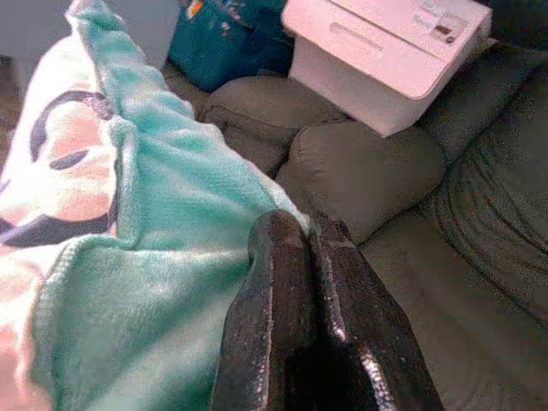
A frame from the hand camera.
Pixel (516, 199) and the teal fleece pillow near (129, 214) sit about 41 inches from each other.
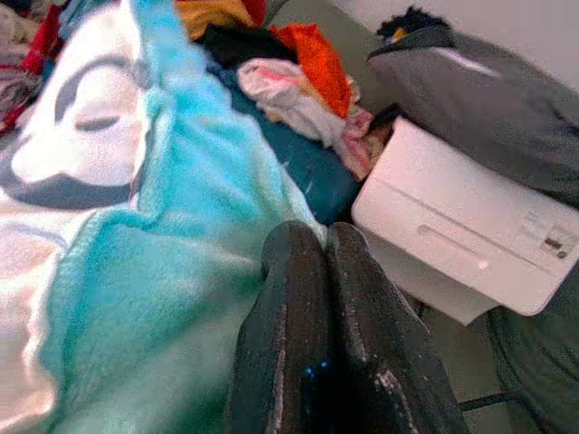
Pixel (250, 254) and pixel (318, 72) sit about 28 inches from each other.
